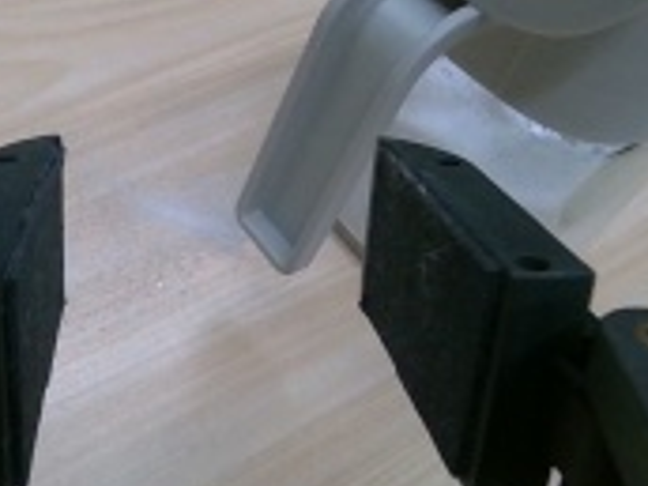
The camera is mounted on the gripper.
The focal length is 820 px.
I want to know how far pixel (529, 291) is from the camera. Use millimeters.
about 85 mm

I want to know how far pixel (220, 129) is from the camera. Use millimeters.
about 246 mm

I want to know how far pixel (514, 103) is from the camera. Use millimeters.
about 172 mm

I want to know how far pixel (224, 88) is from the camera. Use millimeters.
about 257 mm

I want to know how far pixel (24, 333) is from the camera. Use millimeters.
about 80 mm

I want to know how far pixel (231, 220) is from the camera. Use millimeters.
about 225 mm

